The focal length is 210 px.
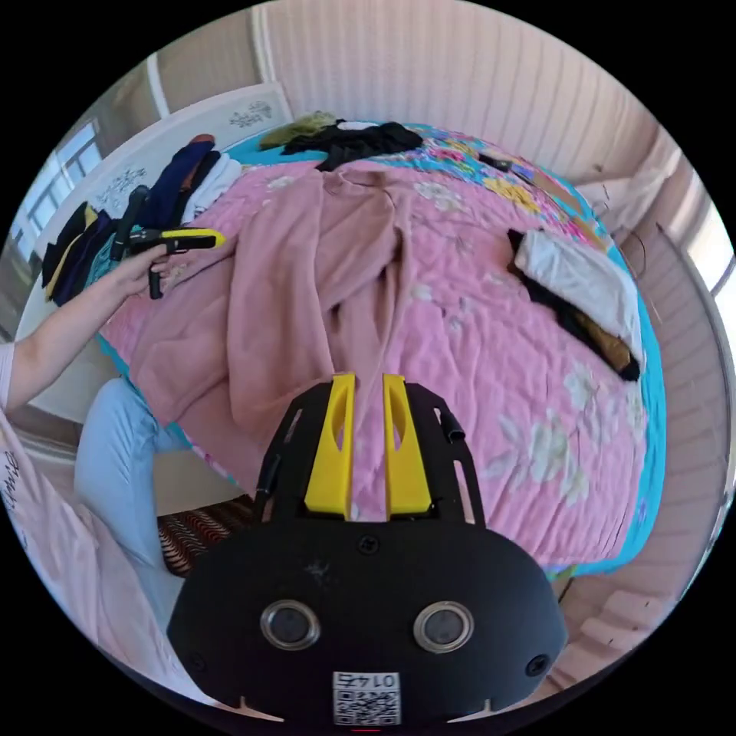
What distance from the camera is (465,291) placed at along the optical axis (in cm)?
26.9

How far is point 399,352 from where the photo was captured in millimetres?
235

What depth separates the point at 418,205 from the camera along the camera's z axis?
33.5cm

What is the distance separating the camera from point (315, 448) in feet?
0.25

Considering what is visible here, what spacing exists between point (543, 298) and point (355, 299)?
30.4cm

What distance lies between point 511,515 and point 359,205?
51.8 centimetres

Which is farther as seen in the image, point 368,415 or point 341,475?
point 368,415

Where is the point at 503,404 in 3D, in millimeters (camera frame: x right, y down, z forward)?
(152, 32, 217)

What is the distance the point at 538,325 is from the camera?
25.3cm

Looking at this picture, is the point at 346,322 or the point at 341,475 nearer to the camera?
the point at 341,475

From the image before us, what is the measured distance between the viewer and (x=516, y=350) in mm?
238

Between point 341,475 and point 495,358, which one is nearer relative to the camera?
point 341,475

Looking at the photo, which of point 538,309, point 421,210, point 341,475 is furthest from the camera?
point 421,210

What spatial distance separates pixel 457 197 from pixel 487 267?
0.749 feet

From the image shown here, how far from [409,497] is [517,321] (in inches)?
11.67

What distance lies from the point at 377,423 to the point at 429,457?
14.1 cm

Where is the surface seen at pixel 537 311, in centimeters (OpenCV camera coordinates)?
(25.9, -9.9, 26.3)

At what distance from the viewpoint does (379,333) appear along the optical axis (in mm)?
236

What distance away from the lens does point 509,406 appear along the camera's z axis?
0.709 ft

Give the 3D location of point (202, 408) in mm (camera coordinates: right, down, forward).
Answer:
(-204, 39, 215)

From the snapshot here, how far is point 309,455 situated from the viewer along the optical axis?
0.238 feet

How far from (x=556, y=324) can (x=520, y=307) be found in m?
0.07

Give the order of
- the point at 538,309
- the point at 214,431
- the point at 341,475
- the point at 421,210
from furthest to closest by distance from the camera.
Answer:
the point at 421,210 > the point at 538,309 > the point at 214,431 > the point at 341,475
